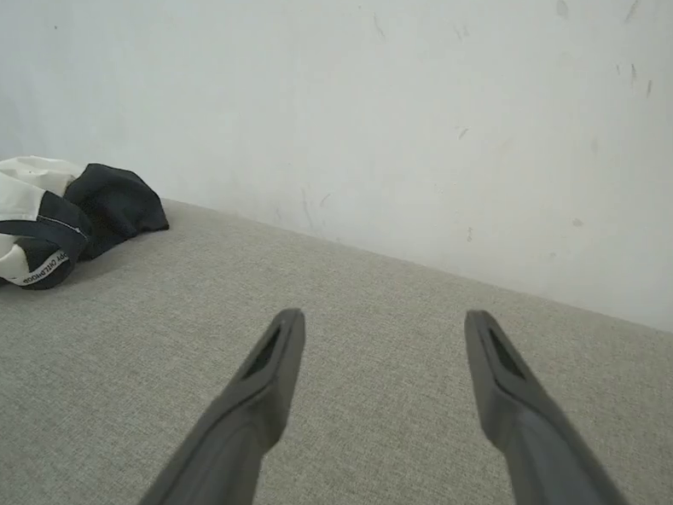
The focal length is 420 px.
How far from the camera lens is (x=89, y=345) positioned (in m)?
0.322

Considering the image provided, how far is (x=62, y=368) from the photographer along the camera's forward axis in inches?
11.87

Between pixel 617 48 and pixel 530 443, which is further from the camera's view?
pixel 617 48

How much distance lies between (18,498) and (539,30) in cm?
53.1

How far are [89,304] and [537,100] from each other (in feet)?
1.518

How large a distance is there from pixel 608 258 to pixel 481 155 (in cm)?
18.7

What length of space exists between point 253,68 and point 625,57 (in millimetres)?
453

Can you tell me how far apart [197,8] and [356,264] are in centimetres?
44.2

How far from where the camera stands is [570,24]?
38.2 cm

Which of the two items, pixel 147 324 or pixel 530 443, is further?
pixel 147 324

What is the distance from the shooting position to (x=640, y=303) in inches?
17.59

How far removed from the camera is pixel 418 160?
52.7cm

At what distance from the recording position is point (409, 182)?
54.7 cm

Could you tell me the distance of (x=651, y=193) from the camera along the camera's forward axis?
1.310 ft

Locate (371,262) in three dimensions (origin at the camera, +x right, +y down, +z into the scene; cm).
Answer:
(3.6, 1.0, 43.6)

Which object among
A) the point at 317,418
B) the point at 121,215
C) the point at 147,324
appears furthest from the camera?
the point at 121,215

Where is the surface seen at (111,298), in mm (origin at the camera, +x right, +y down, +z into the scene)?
(-189, 40, 375)

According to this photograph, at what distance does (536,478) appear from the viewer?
61mm

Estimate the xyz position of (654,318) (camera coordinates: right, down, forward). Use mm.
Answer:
(367, 76, 444)

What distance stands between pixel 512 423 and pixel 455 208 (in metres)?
0.477

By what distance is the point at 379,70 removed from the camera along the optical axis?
506 millimetres

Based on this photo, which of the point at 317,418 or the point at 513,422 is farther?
the point at 317,418

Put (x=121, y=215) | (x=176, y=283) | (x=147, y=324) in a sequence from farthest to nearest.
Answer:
(x=121, y=215) → (x=176, y=283) → (x=147, y=324)
